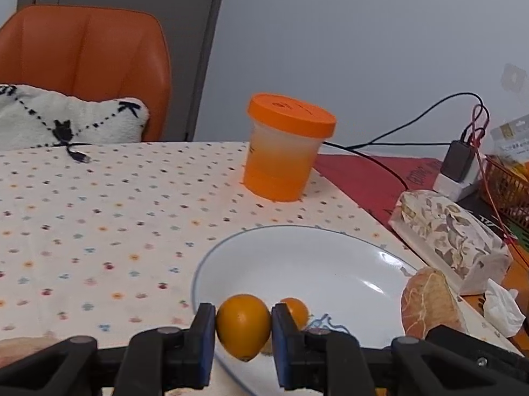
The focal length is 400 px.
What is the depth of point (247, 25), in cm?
147.3
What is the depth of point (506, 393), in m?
0.06
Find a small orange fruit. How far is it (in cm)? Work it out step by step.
Pixel: (242, 316)
Opposite edges: (243, 294), (243, 360)
Span in pixels = 360 - 294 = 66 px
Actual span: about 2.5 cm
Depth = focal length * actual span / span in pixels = 400 * 2.5 / 66 = 15.2 cm
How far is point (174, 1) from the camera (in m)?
1.51
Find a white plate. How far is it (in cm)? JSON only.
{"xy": [350, 285], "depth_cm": 32.6}
